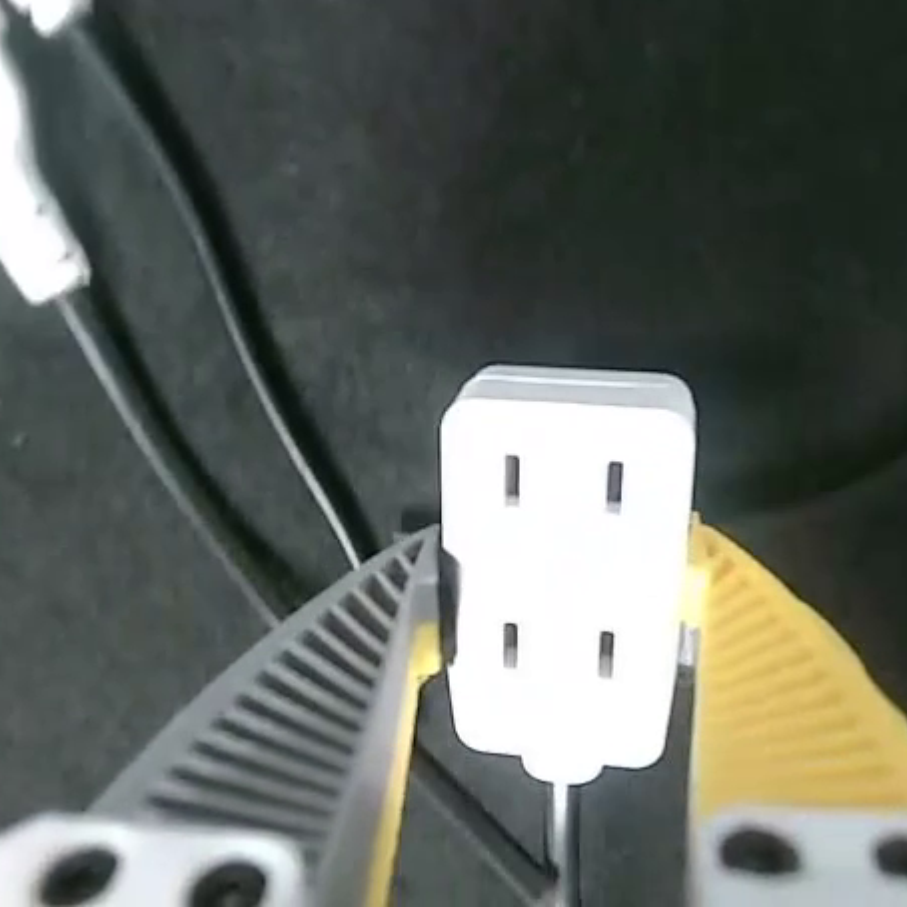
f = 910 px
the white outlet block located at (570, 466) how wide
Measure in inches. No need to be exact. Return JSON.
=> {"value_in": 1}
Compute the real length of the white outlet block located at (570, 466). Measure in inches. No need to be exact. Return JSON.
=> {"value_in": 2}
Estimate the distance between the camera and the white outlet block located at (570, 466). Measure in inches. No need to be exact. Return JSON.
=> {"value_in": 4}
